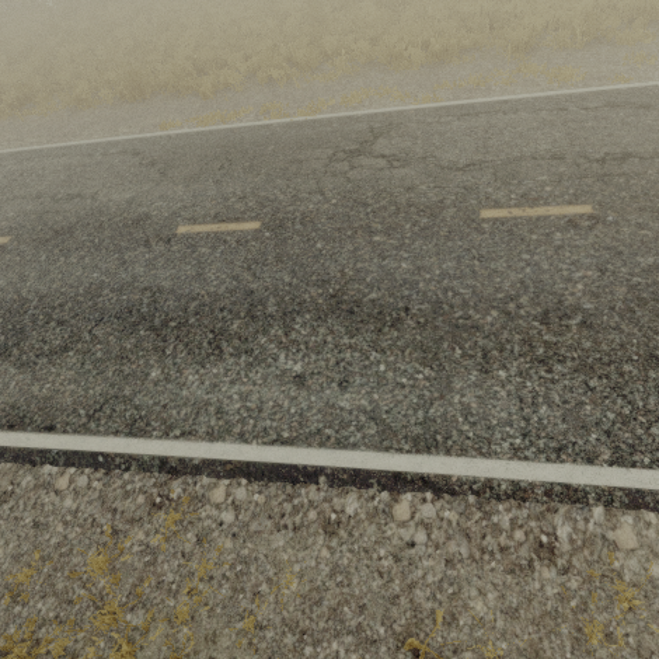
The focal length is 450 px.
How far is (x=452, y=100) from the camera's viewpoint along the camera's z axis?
28.7 feet

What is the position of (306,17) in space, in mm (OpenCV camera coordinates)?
(-682, -9762, 13429)

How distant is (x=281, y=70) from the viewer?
10.6 meters

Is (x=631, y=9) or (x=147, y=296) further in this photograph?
(x=631, y=9)

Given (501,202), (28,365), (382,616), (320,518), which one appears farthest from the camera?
(28,365)

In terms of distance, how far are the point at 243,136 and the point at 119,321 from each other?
4939 mm

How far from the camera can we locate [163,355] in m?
6.21

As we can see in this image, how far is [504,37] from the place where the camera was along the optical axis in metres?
9.87

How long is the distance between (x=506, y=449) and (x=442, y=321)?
65.2 inches

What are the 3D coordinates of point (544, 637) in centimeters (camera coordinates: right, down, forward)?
(175, 245, 364)

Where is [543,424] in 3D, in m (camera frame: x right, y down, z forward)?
(2.17, 0.94, 4.39)

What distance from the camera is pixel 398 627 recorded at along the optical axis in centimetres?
396

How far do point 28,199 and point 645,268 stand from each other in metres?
11.1

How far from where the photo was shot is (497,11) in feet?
34.8

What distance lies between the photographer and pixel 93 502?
5.45 m

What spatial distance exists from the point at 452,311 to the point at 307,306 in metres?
1.91

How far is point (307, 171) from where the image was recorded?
797cm

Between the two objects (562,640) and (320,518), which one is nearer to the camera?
(562,640)

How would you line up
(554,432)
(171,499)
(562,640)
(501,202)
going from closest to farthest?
1. (562,640)
2. (554,432)
3. (171,499)
4. (501,202)

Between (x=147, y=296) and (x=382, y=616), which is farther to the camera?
(x=147, y=296)

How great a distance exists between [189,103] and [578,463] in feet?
39.3

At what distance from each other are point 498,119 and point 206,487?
7493mm

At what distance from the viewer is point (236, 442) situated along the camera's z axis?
523cm
